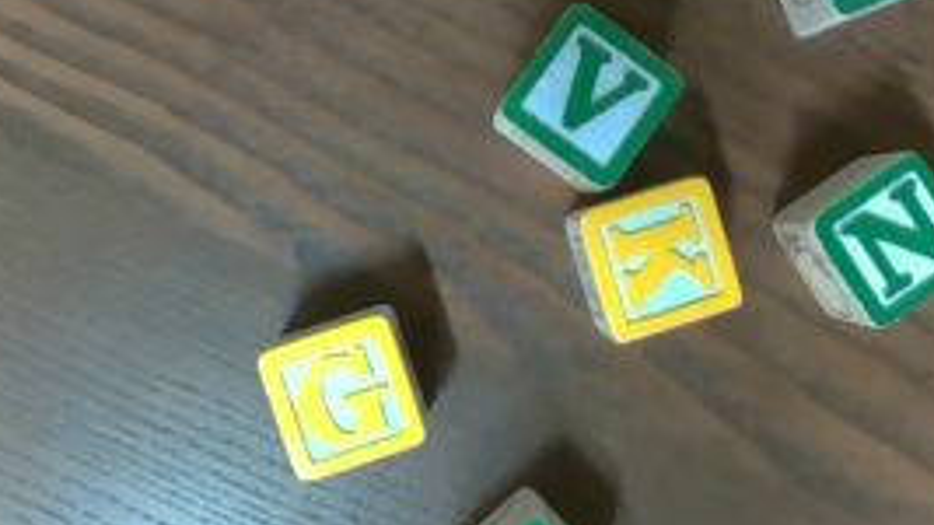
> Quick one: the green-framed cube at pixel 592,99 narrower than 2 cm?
no
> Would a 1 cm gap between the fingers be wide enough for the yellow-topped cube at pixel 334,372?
no
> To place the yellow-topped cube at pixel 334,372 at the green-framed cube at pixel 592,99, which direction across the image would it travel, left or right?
right
